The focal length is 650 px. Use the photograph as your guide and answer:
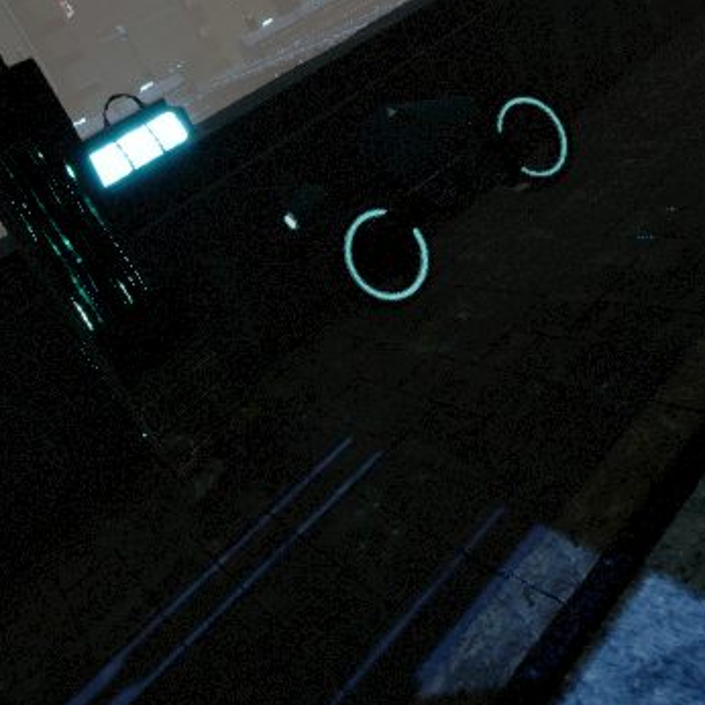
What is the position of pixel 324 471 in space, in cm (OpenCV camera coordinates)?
(-20, 74, 432)

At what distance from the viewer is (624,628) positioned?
283cm

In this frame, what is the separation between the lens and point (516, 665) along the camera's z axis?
9.25 ft

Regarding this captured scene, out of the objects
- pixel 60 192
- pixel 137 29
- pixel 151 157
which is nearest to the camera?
pixel 60 192

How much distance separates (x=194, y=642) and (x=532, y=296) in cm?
327

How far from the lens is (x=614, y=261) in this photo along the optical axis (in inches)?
195

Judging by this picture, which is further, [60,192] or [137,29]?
[137,29]

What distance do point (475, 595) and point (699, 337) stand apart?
6.62 ft

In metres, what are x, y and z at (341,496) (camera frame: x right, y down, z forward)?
(-0.09, 0.84, 4.07)

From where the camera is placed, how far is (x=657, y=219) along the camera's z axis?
5184 mm

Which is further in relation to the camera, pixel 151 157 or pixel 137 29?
pixel 137 29

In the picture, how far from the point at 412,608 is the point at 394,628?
127 mm

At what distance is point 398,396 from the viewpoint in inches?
184

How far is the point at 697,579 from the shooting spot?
2844 mm

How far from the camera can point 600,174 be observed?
6254mm

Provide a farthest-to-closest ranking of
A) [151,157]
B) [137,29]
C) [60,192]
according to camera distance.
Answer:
[137,29], [151,157], [60,192]

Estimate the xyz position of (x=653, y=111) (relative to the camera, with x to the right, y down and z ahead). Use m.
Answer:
(3.13, -2.59, 6.98)

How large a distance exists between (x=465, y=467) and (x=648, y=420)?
0.98 m

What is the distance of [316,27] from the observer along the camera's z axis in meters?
52.2

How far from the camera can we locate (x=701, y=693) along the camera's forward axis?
99.3 inches

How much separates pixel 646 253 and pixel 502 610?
2.97 metres

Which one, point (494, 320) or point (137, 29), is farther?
point (137, 29)

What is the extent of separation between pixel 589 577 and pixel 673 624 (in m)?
0.36
